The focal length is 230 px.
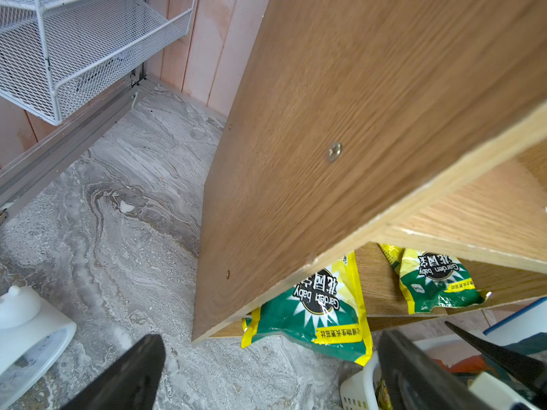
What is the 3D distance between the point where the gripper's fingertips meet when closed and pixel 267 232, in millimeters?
68

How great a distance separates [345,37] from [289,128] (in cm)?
5.4

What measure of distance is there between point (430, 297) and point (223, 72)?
0.56m

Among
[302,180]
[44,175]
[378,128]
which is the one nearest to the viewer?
[378,128]

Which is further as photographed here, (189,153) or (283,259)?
(189,153)

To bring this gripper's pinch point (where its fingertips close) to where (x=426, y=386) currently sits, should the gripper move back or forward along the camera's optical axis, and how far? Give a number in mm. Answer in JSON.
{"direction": "back", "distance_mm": 26}

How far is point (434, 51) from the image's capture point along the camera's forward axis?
72mm

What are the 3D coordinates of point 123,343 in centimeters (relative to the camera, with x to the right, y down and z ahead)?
(-18.4, 15.8, 27.6)

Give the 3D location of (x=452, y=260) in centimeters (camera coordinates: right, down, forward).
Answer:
(21.6, 6.3, 27.8)

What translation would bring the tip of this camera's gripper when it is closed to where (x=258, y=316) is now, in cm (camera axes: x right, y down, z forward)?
(-1.2, 3.5, 9.7)

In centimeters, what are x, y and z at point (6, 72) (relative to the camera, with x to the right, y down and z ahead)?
(-28.5, -13.3, 24.5)

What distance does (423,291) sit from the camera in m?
0.27

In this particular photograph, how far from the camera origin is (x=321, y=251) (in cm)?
10.0

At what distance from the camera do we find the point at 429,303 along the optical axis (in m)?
0.26

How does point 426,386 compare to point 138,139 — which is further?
point 138,139

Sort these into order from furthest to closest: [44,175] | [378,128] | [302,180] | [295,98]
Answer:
[44,175]
[295,98]
[302,180]
[378,128]

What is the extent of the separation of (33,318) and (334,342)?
258 mm

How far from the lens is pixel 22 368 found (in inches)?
8.59

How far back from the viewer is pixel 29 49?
0.896 feet

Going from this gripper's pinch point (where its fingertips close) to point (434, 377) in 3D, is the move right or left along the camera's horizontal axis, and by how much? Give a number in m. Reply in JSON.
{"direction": "right", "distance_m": 0.048}

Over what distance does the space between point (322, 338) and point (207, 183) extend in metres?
0.31

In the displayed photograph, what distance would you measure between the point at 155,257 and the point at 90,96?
21.1cm

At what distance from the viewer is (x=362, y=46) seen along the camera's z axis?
0.10 meters

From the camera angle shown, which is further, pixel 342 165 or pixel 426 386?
pixel 342 165

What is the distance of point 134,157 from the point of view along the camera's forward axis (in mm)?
410

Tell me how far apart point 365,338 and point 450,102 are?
187 mm

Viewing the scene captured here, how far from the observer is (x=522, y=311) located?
1.395ft
